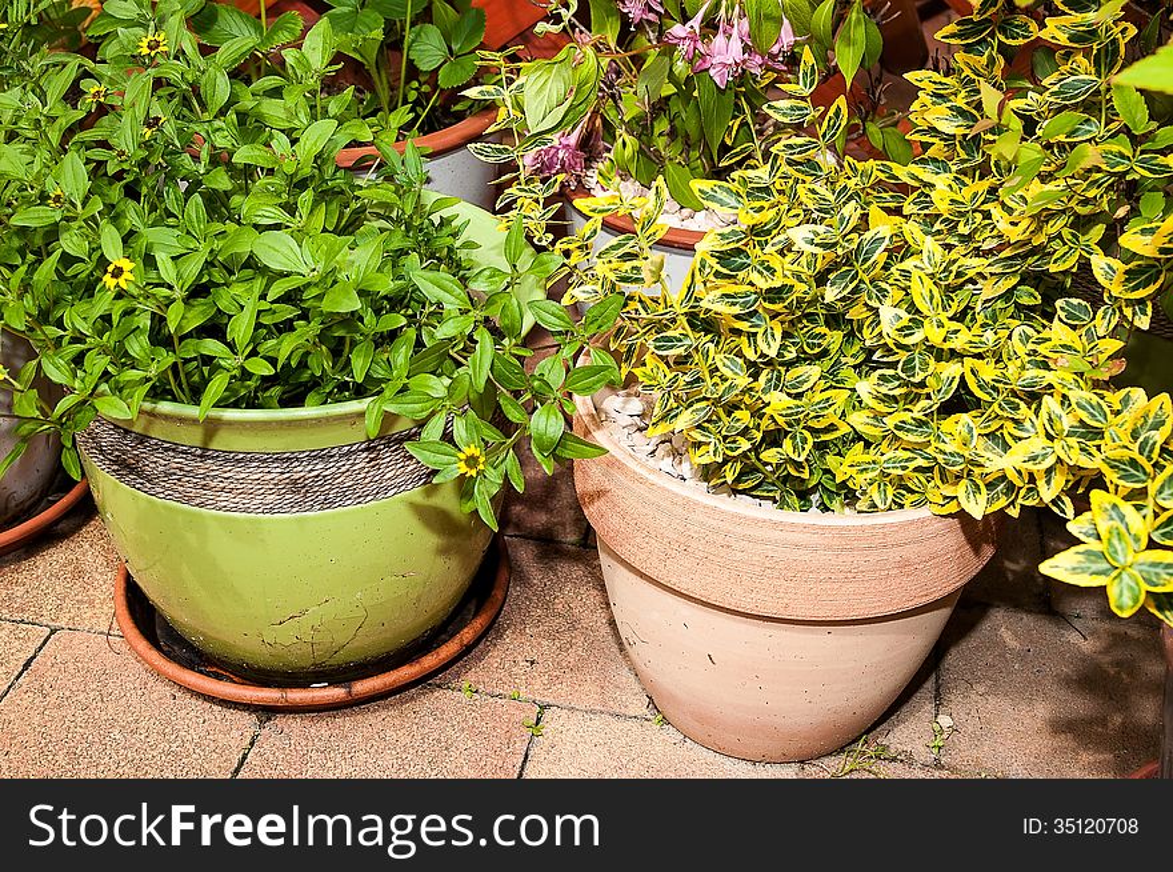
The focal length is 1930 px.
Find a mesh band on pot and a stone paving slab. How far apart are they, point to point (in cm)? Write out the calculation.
Mesh band on pot: pixel (257, 471), depth ≈ 126.4 cm
Stone paving slab: pixel (397, 739), depth ≈ 141.0 cm
Difference across the image ≈ 21.3 cm
Depth difference = 141.0 - 126.4 = 14.6 cm
Distance = sqrt(difference across the image^2 + depth difference^2) = sqrt(21.3^2 + 14.6^2) = 25.8 cm
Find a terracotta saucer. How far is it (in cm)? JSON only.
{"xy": [323, 694], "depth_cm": 139.9}
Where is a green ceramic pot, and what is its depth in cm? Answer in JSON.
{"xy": [295, 554], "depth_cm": 130.3}
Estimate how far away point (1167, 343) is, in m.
1.427
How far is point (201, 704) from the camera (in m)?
1.436
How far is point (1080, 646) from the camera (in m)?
1.500
